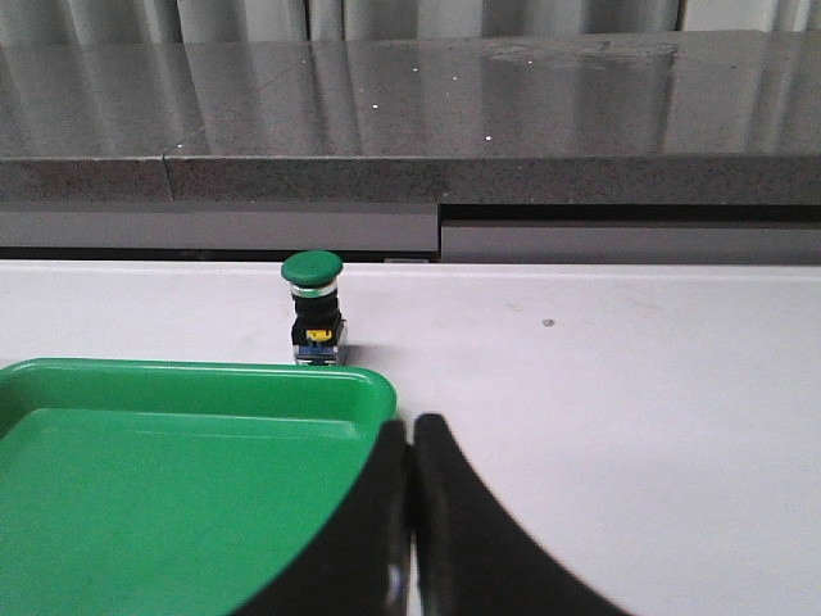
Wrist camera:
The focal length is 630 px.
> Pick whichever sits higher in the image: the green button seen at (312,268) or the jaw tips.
The green button seen at (312,268).
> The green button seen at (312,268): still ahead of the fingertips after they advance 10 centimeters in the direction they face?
Yep.
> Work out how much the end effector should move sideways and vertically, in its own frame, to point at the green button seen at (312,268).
Left by 2.5 inches; down by 2.0 inches.
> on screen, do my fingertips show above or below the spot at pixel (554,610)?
Above.
